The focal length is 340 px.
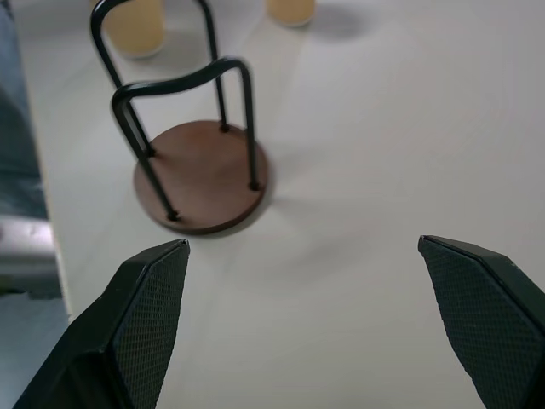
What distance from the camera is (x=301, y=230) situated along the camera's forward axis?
24.4 centimetres

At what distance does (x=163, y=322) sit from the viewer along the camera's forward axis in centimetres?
8.0

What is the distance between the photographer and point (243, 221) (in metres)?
0.247

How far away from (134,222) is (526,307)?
23.5 centimetres

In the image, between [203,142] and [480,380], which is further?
[203,142]

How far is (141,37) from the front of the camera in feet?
1.066

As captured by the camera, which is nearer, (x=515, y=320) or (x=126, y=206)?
(x=515, y=320)

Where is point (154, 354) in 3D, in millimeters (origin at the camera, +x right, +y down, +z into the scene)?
(-25, 33, 73)

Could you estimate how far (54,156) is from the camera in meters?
0.278

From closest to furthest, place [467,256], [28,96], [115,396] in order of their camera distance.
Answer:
[115,396] < [467,256] < [28,96]

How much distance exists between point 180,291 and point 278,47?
32.5cm

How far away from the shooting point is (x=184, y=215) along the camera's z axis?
0.240 m

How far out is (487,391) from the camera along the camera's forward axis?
0.071 metres

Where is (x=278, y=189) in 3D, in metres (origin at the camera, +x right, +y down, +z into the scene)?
(0.008, -0.012, 0.260)

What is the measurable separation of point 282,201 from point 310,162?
0.043m

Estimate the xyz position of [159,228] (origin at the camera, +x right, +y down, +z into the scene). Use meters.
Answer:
(-0.079, 0.017, 0.244)

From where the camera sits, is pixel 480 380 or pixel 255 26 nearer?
pixel 480 380

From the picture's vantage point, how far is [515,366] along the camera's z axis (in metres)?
0.064

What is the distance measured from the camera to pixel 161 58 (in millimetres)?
342

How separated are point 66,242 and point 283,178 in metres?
0.166

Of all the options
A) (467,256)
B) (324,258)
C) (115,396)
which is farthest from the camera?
(324,258)

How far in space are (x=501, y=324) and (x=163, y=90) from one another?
13.5 centimetres

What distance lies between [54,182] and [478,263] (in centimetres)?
29.0
